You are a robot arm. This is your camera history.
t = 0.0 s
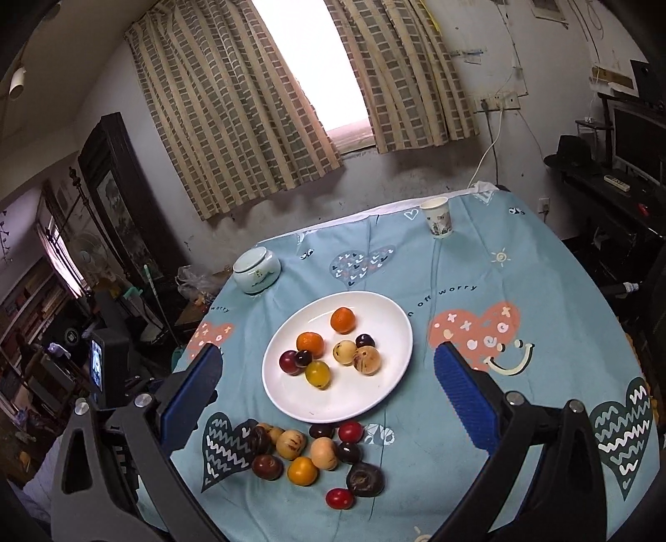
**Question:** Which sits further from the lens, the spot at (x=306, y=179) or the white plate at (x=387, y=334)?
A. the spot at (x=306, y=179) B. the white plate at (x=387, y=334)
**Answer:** A.

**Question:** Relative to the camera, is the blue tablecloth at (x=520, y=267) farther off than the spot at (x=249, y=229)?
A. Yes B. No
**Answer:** B.

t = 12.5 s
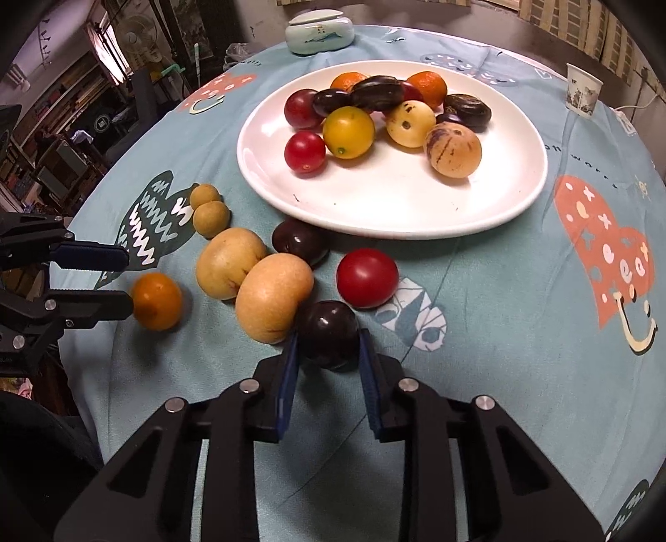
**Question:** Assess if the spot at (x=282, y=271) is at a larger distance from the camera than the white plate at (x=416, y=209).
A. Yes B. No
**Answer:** B.

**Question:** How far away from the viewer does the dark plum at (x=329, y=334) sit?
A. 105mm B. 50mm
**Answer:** A.

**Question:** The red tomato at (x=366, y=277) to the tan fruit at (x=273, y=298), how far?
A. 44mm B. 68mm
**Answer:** A.

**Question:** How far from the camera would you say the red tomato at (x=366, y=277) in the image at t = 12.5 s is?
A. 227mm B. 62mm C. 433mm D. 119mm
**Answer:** D.

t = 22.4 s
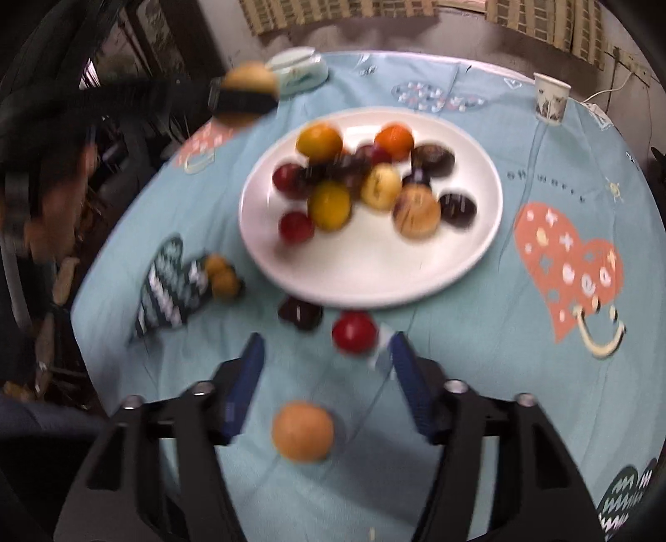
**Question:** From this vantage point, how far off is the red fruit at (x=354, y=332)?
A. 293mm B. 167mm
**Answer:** B.

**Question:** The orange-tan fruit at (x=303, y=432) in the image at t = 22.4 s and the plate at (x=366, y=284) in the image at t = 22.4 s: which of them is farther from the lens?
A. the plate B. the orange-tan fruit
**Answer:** A.

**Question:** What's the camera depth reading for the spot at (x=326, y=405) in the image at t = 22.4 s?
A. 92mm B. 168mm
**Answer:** B.

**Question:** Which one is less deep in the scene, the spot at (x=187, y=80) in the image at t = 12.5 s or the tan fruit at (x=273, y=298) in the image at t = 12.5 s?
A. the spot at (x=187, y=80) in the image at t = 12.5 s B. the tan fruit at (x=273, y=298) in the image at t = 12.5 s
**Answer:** B.

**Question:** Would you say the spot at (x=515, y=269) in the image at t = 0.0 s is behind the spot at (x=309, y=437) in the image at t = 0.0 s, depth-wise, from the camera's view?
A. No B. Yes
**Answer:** B.

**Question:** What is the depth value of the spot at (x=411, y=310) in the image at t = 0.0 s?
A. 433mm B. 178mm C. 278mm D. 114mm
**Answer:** A.

